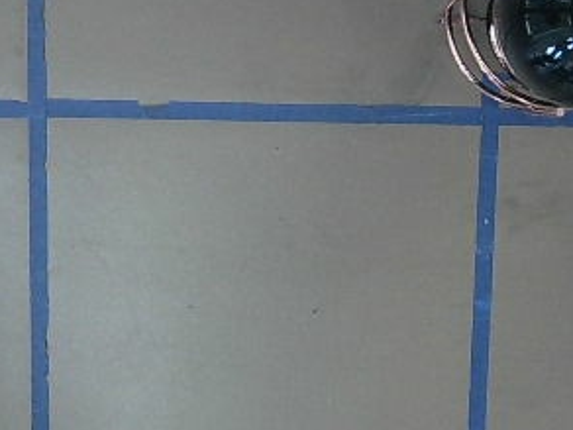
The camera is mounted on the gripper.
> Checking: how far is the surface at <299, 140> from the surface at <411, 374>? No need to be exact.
0.14 m
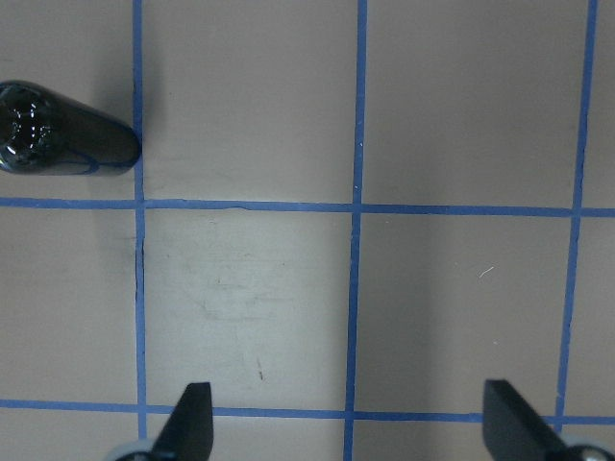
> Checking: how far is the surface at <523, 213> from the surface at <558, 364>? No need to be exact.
0.18 m
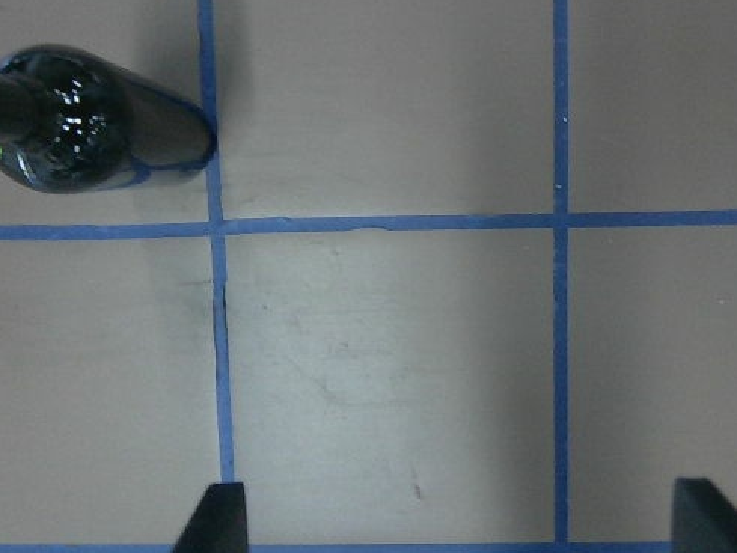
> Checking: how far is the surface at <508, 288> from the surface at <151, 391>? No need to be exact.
0.27 m
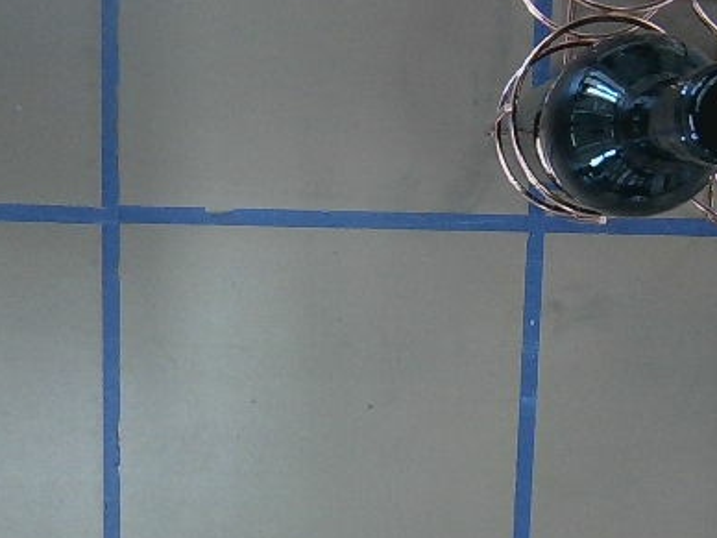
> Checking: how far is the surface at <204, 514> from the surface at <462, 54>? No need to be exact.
0.31 m
